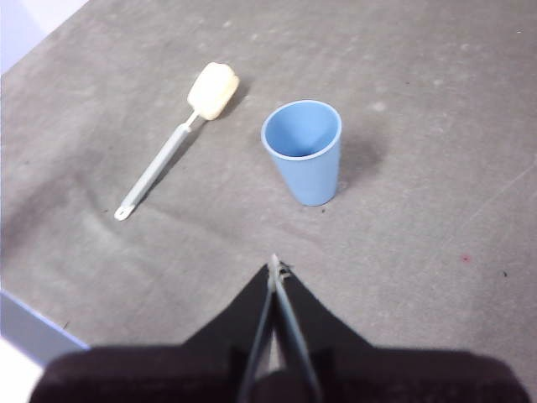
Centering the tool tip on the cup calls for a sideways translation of 31 millimeters to the right.
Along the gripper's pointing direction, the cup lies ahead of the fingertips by 320 millimeters.
